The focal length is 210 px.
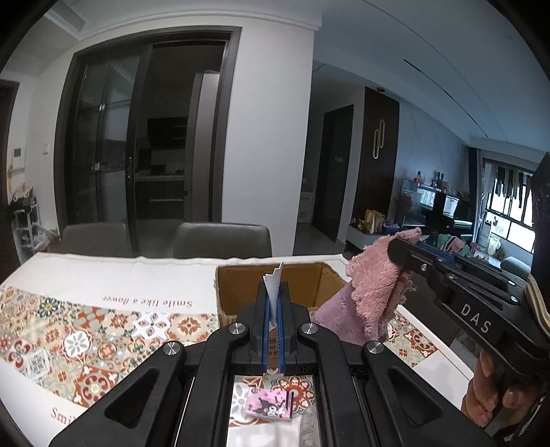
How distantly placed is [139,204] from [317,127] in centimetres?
340.5

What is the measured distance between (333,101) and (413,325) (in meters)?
3.535

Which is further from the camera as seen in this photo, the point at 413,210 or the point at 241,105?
the point at 413,210

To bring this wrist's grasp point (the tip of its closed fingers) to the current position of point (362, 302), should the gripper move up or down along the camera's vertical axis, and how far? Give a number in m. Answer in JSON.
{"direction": "down", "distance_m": 0.019}

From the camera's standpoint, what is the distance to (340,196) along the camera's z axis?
2.998 meters

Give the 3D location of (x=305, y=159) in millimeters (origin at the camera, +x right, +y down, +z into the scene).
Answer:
(631, -1425, 3858)

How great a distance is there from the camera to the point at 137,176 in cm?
298.3

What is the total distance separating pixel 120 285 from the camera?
50.7cm

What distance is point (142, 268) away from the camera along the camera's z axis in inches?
24.11

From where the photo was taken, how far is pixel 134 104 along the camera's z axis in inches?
44.59

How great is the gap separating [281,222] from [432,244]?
120.3 cm

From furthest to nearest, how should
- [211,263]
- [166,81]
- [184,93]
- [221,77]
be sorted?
[184,93]
[166,81]
[221,77]
[211,263]

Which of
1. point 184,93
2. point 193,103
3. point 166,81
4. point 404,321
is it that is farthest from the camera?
point 184,93

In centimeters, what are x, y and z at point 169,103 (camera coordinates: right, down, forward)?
(-171.5, -217.7, 272.7)

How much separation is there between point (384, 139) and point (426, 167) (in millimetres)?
1130

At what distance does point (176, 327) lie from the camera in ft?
1.349

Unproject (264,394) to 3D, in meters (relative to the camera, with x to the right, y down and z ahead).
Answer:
(-0.013, 0.252, 0.263)

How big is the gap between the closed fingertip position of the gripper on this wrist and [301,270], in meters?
0.325

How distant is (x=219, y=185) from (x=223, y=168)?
12.8 cm

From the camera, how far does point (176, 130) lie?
2968mm

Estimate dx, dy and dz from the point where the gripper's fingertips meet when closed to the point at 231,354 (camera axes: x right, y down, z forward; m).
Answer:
(-0.015, 0.010, -0.063)

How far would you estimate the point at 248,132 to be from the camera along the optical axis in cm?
136.8

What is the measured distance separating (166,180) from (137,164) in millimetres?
801

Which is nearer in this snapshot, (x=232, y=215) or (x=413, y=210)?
(x=232, y=215)

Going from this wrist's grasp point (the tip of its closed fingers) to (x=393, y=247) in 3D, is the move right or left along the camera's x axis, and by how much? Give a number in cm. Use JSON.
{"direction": "right", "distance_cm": 9.3}

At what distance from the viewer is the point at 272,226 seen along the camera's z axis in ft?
5.447

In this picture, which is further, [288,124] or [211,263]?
[288,124]
